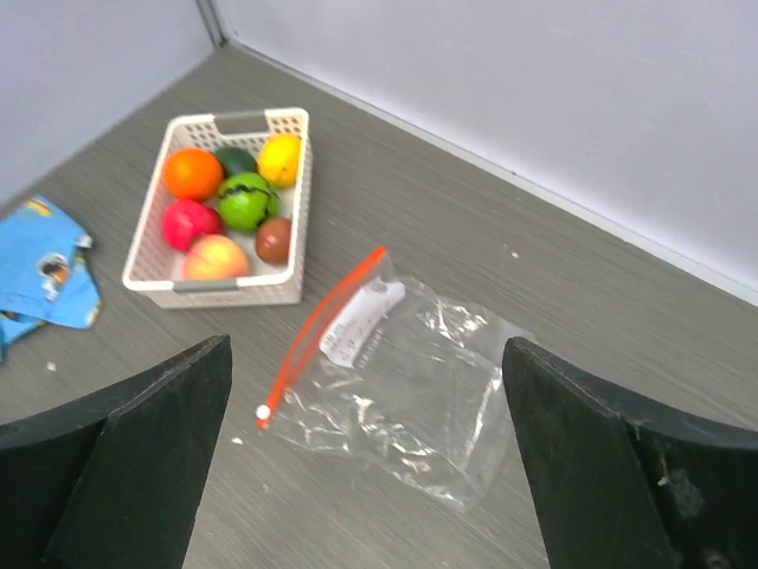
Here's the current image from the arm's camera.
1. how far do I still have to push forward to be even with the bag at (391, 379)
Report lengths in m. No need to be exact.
0.19 meters
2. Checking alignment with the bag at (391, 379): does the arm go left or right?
right
